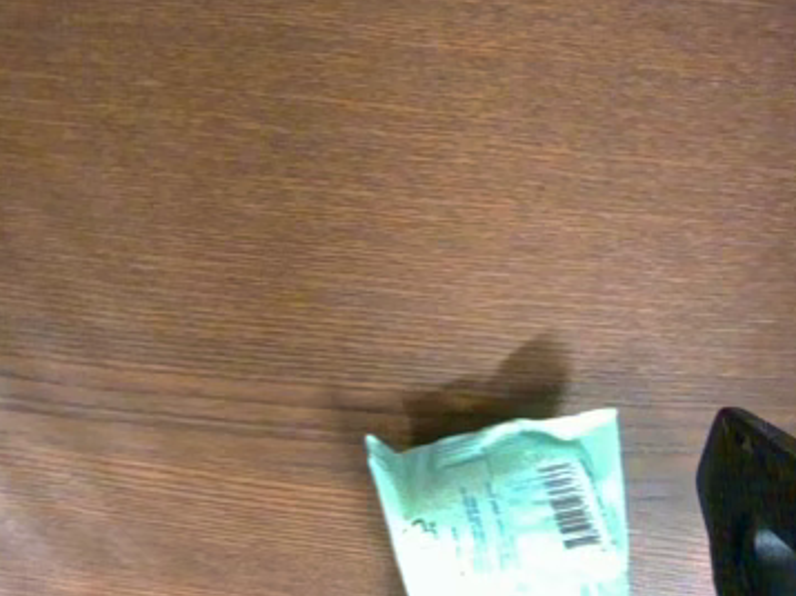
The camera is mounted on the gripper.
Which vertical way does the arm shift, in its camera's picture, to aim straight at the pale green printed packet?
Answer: Camera frame says down.
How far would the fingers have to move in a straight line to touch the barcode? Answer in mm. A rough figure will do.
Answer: The fingertips are 155 mm from the barcode.
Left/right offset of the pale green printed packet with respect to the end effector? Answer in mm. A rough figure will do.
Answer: 62 mm to the right, more or less.
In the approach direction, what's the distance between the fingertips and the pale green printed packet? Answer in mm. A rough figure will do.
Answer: Something like 86 mm.
